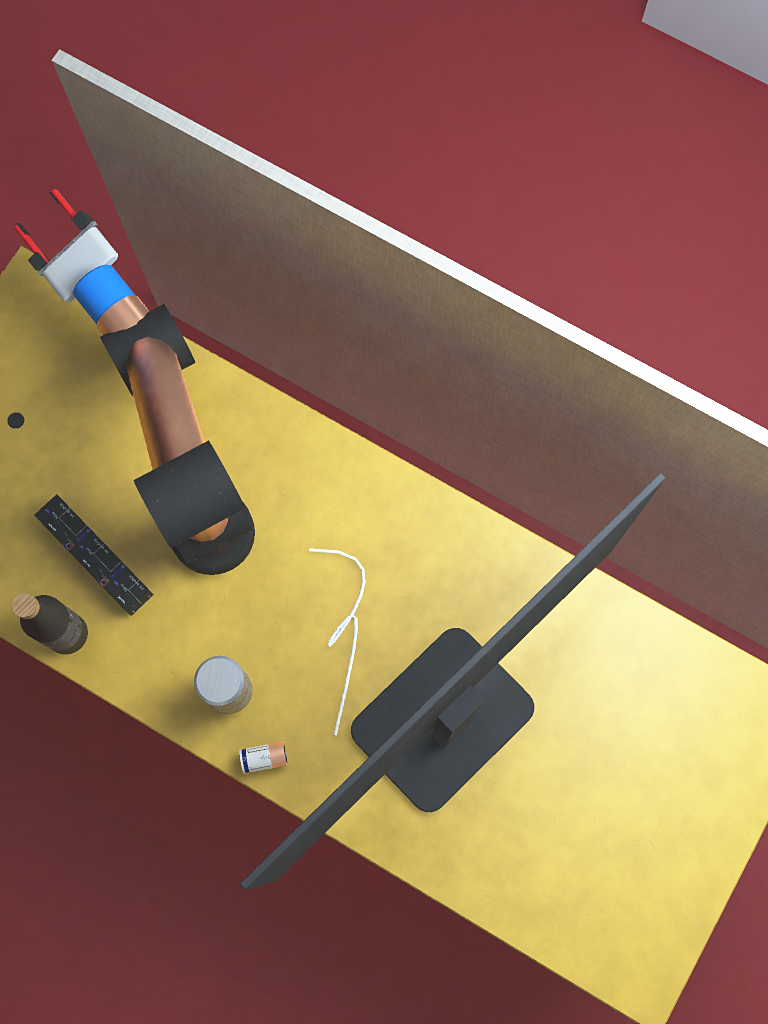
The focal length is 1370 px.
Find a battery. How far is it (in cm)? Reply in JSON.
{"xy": [263, 757], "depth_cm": 186.1}
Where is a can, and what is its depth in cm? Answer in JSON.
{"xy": [223, 684], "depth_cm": 179.6}
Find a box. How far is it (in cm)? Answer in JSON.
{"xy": [94, 555], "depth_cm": 192.5}
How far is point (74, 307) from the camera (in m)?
2.054
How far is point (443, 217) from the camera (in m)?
2.818
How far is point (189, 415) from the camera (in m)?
1.718
